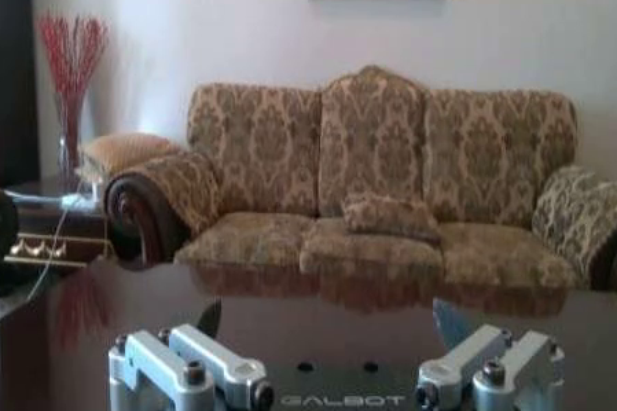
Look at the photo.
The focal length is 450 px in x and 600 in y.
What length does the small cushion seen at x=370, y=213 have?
About 39.5 cm
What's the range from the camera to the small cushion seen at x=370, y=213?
About 192.7 cm
